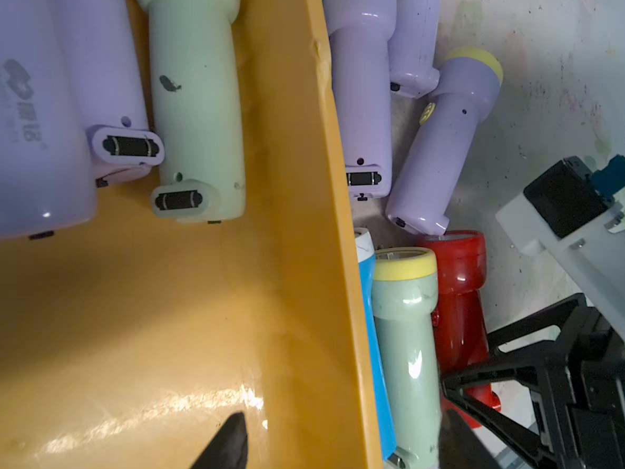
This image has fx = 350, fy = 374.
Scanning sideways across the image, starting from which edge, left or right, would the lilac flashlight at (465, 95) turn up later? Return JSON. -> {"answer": "left"}
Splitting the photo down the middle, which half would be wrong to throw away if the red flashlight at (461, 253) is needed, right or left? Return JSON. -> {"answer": "right"}
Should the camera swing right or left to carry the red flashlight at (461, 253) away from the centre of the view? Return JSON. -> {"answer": "left"}
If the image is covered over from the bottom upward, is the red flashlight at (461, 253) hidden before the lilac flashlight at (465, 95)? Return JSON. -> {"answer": "yes"}
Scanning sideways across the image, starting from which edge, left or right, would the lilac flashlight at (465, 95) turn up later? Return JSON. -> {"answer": "left"}
